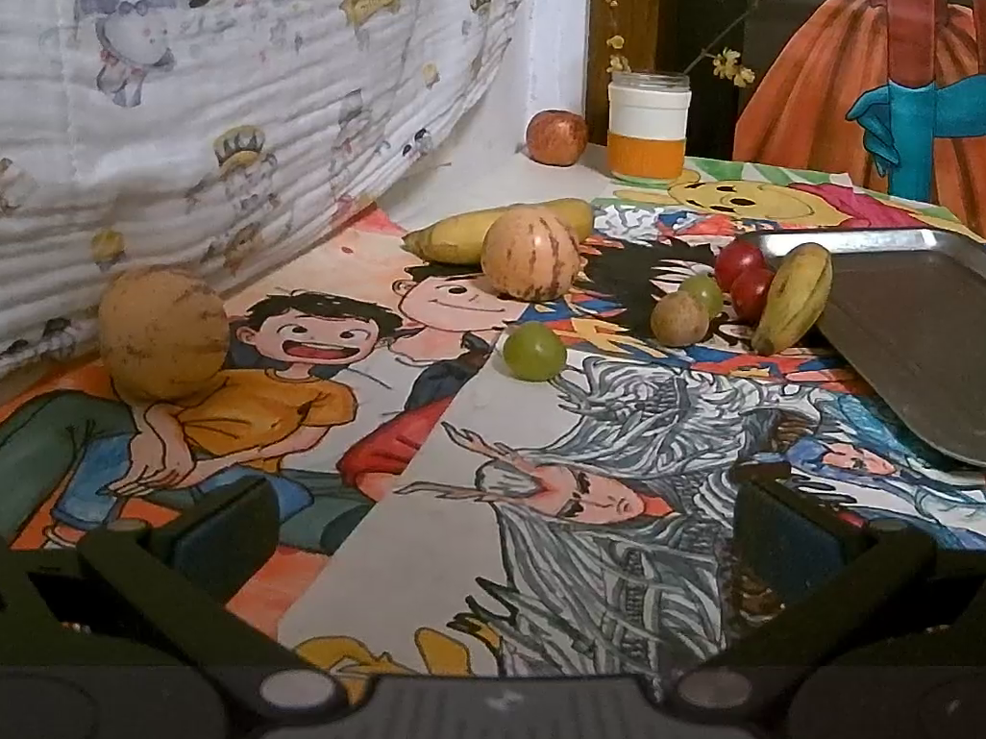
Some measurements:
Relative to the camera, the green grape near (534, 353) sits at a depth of 0.296 m.
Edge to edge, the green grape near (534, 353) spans 0.026 m.
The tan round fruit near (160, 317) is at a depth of 0.235 m.
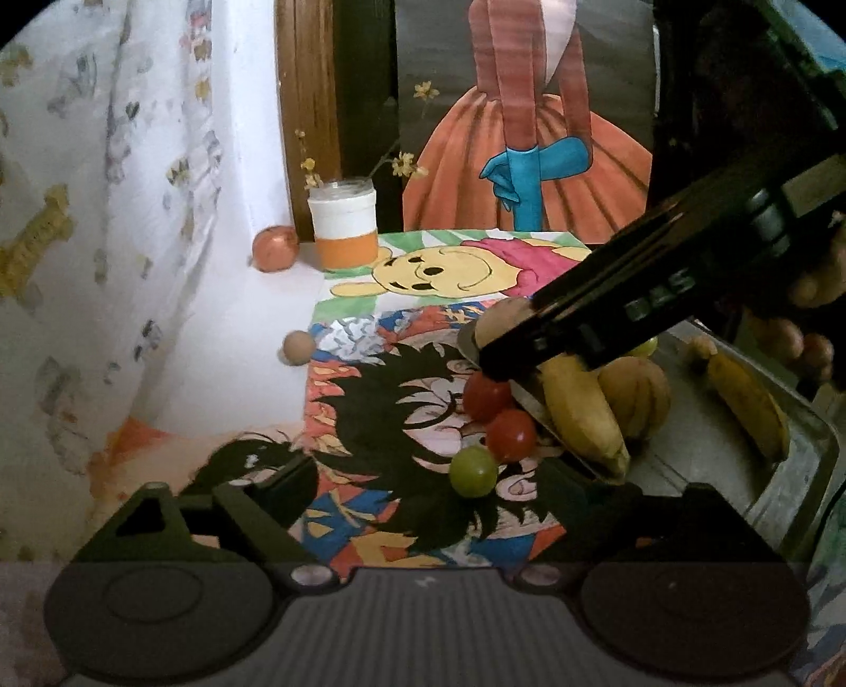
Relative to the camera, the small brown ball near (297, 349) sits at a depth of 0.294 m.
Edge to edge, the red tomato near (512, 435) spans 0.027 m.
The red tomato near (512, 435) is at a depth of 0.204 m.
